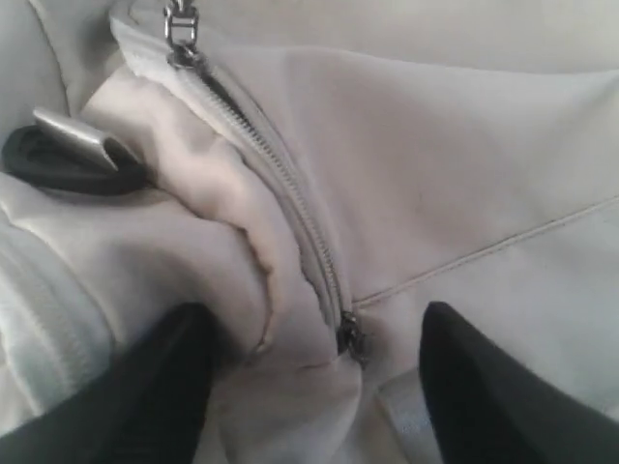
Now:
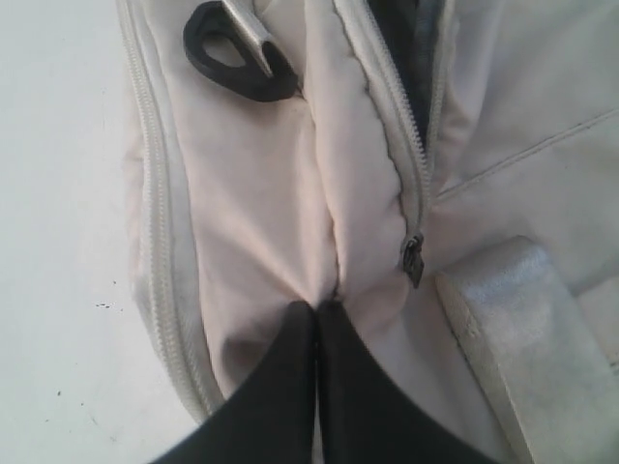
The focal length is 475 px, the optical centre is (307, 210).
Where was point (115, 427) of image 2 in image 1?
out of view
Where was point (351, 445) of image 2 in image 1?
on the gripper
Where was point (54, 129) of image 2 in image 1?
out of view
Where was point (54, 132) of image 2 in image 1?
out of view
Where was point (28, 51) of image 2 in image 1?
out of view
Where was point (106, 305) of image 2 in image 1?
out of view
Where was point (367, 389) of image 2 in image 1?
on the gripper
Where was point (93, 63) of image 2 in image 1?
out of view
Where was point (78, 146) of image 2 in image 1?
out of view
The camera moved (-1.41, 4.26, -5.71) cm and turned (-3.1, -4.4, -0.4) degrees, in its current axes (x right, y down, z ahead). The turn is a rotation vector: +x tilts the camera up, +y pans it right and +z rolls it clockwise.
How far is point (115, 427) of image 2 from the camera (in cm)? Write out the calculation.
Match in image 1: out of view, so can't triangulate
Depth ≈ 28.7 cm
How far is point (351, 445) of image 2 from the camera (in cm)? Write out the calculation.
Match in image 1: it moves with the camera, so can't triangulate
Depth ≈ 6.3 cm
